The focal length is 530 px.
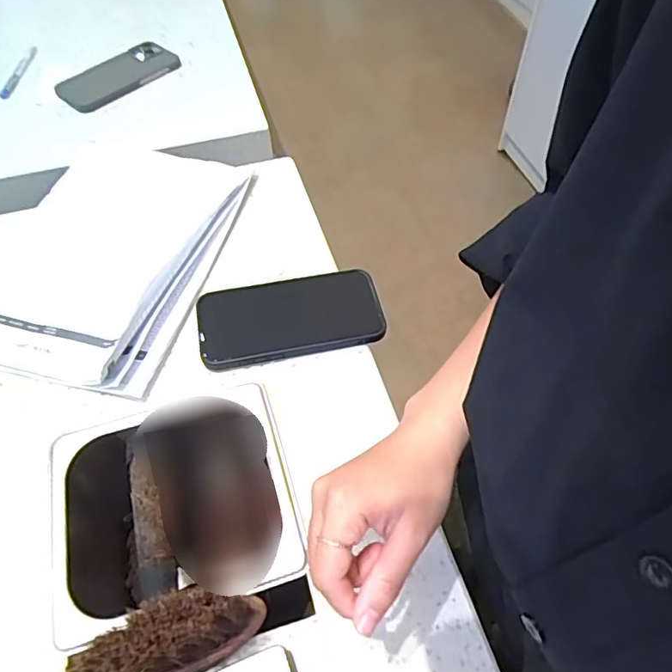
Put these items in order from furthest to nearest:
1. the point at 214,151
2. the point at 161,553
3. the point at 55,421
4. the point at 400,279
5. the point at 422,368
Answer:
1. the point at 400,279
2. the point at 422,368
3. the point at 214,151
4. the point at 55,421
5. the point at 161,553

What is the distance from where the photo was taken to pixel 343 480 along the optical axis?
0.283 meters

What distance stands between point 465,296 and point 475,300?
33mm

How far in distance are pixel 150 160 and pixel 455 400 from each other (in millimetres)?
466

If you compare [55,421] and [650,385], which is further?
[55,421]

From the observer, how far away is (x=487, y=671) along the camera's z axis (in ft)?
1.085

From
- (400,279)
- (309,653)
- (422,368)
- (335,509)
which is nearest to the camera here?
(335,509)

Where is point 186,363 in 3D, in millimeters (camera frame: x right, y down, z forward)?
(-130, 24, 464)

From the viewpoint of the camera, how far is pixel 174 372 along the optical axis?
18.04 inches

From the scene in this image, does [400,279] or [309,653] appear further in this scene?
[400,279]

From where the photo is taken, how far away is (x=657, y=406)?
0.175 meters

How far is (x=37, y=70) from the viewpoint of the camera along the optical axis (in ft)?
2.613

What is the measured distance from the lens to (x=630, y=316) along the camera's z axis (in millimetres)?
194

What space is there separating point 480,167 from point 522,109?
0.188 meters

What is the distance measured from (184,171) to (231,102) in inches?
10.84

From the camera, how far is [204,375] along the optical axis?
1.500 feet

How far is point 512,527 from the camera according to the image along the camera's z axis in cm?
21.6

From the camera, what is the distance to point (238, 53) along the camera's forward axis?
85.2 cm

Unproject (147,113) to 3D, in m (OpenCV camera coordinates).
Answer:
(-0.268, -0.315, 0.757)

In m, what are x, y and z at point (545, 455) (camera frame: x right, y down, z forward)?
(0.084, 0.048, 0.216)

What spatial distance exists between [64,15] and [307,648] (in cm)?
91.8

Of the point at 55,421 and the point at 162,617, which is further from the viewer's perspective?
the point at 55,421

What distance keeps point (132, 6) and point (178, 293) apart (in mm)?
633
